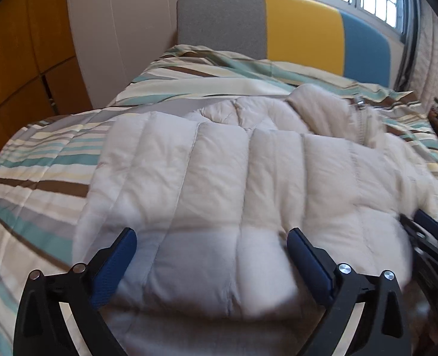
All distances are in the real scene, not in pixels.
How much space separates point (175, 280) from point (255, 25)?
843 millimetres

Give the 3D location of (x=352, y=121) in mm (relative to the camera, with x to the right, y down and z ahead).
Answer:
(158, -66, 169)

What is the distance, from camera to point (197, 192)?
0.381 ft

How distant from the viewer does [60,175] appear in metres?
0.183

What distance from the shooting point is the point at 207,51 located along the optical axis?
23.58 inches

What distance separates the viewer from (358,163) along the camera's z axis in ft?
0.398

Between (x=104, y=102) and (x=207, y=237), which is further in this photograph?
(x=104, y=102)

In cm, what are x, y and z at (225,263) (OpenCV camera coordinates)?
(0.4, 4.5, 9.1)

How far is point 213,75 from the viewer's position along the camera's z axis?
1.527 ft

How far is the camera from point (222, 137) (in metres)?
0.141

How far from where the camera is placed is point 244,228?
104 mm

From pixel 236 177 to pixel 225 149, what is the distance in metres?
0.025

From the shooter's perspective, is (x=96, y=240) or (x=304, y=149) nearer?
(x=96, y=240)

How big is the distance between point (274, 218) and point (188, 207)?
54 millimetres

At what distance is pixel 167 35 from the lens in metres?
0.835

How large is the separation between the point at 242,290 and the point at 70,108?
1.535m

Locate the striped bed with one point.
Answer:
(42,171)

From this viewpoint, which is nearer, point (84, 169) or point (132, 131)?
point (132, 131)
